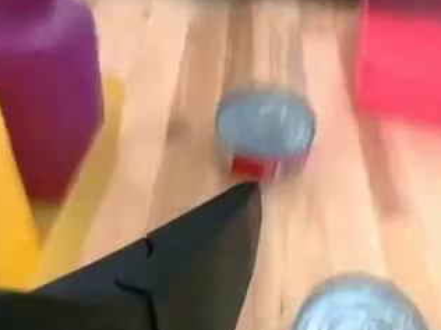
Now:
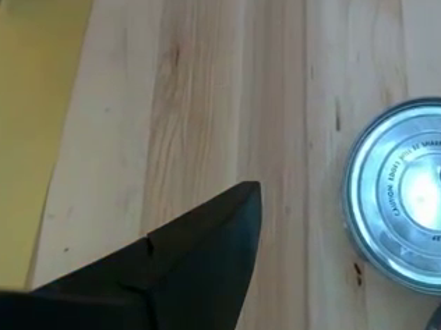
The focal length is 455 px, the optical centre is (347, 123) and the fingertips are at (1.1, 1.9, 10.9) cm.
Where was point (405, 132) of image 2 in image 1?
[336, 313]
